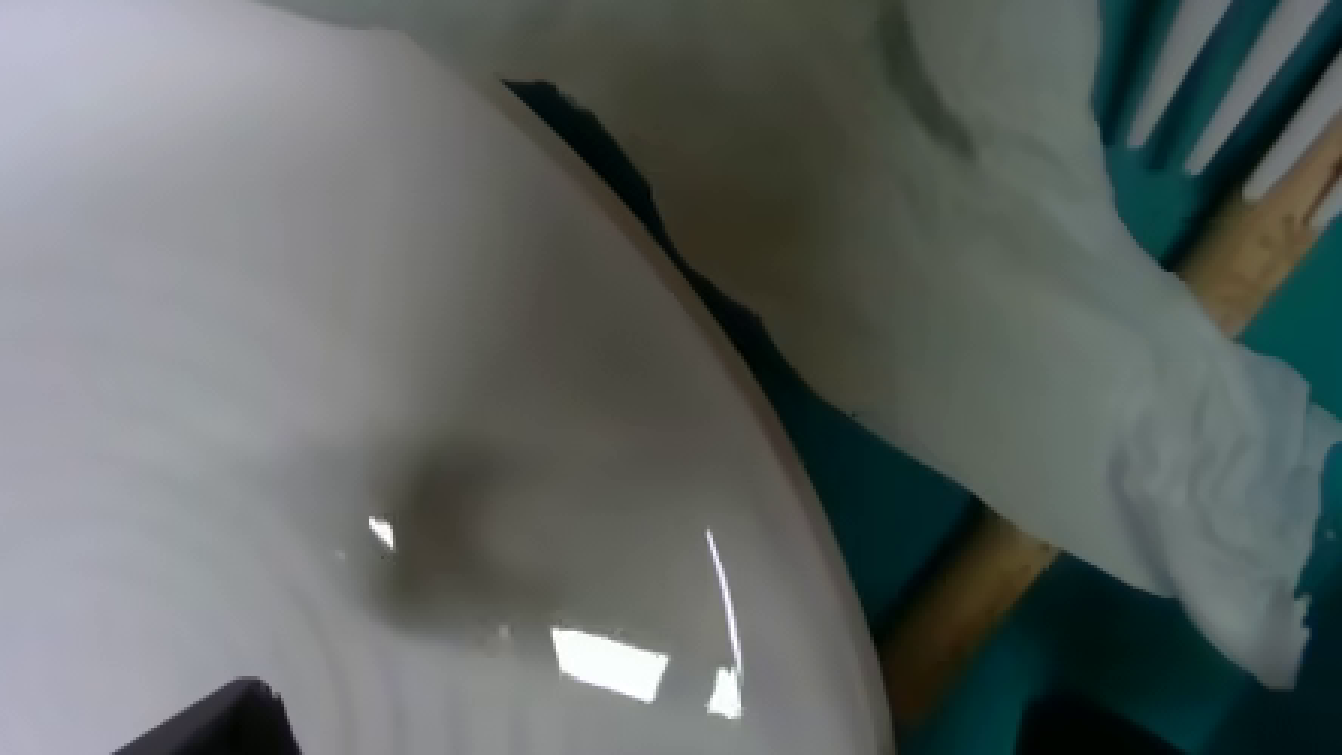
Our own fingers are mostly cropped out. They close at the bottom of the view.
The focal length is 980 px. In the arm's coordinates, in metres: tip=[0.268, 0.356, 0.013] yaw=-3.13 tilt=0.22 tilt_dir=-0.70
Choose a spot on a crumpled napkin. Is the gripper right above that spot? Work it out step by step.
Crumpled napkin: at (1023, 412)
Spot straight below the gripper: (662, 687)
Offset right in the image ~ 0.030 m
Offset up in the image ~ 0.035 m
Image right, in the arm's axes = (cos(yaw), sin(yaw)) = (cos(-3.13), sin(-3.13)) = (-1.000, -0.012)
Image up, in the arm's axes = (-sin(yaw), cos(yaw)) = (0.012, -1.000)
Move = offset right * image right + offset up * image up = 0.030 * (-1.000, -0.012) + 0.035 * (0.012, -1.000) = (-0.030, -0.035) m
New position = tip + move = (0.268, 0.356) + (-0.030, -0.035) = (0.238, 0.321) m
Length of the move = sqrt((-0.030)**2 + (-0.035)**2) = 0.046 m
Lined up (within 0.02 m)? 0.046 >= 0.02, so no
